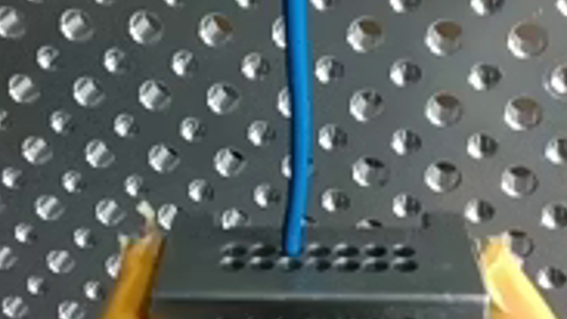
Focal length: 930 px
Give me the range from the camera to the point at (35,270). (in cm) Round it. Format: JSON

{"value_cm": 30}

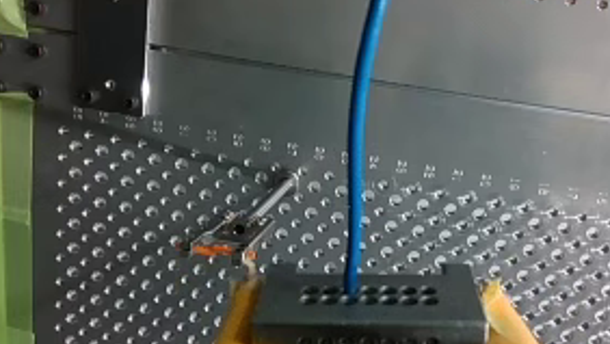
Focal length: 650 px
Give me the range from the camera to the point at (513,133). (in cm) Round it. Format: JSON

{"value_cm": 44}

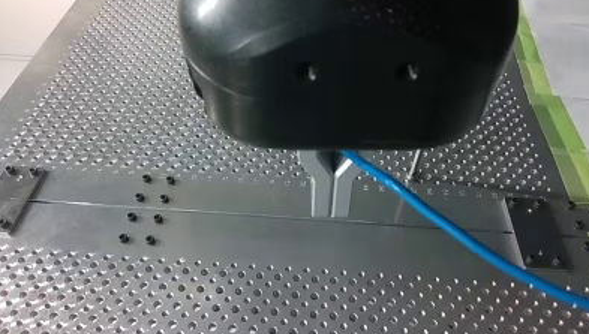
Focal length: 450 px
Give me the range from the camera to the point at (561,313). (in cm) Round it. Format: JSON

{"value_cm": 46}

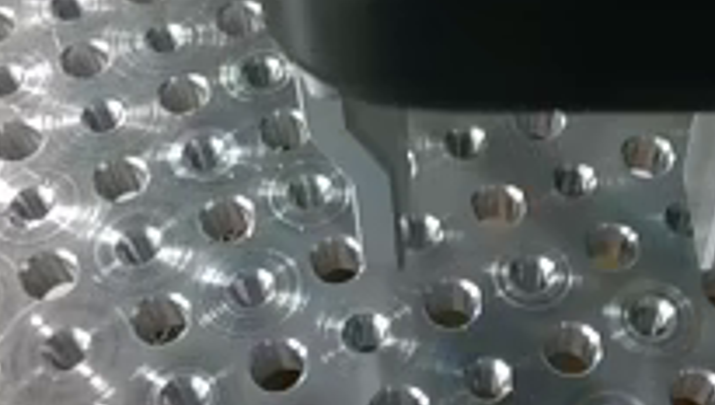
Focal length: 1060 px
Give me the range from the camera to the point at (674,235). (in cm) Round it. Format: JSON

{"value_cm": 17}

